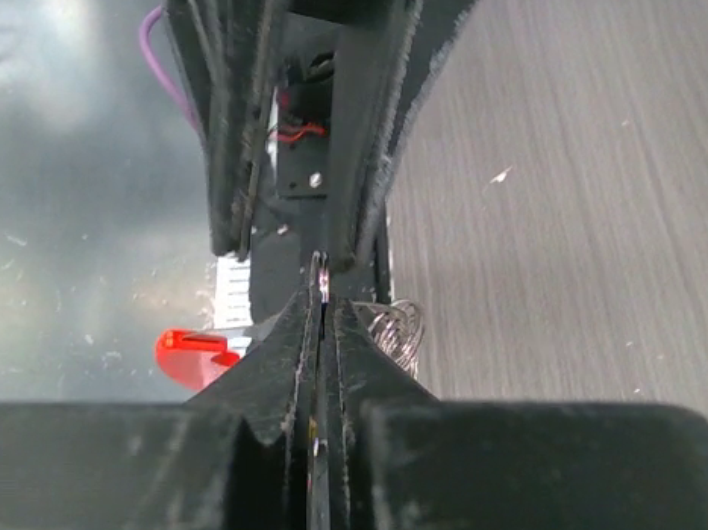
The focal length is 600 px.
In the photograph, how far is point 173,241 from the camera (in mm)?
495

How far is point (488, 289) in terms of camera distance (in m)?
0.469

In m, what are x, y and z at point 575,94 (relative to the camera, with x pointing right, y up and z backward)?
(0.201, 0.155, -0.539)

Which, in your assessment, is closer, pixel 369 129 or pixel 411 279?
pixel 369 129

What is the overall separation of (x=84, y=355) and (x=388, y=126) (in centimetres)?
40.5

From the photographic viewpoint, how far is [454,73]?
554 mm

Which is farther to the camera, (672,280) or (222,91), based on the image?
(672,280)

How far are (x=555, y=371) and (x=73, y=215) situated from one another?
417mm

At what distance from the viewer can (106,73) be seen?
571 mm

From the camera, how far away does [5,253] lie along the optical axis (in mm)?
497

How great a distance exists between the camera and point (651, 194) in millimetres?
496

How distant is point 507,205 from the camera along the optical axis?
1.634ft

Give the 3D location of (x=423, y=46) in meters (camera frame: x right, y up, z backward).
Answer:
(0.015, 0.048, -0.129)

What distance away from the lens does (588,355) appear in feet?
1.465

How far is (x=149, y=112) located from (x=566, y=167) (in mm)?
383

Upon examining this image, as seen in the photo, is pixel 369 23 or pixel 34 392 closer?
pixel 369 23

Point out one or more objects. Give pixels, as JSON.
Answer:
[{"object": "silvery chain", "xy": [394, 326]}]

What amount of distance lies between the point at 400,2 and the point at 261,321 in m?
0.362
